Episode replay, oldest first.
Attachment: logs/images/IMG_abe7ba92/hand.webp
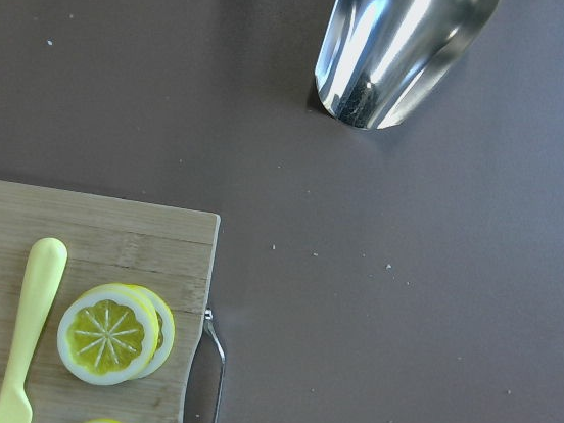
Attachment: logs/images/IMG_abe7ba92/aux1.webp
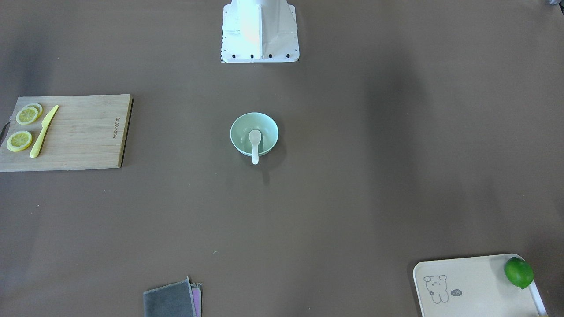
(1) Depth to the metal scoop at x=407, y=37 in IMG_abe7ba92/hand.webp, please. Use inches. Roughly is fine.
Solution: Approx. 12 inches.
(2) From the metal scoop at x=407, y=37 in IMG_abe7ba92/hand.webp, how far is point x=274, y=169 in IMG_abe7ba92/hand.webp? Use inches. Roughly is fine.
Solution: Approx. 5 inches.
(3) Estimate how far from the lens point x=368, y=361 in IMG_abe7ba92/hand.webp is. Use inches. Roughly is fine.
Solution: Approx. 13 inches.
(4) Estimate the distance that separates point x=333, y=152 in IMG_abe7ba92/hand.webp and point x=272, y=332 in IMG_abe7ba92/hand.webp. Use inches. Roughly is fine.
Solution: Approx. 5 inches.
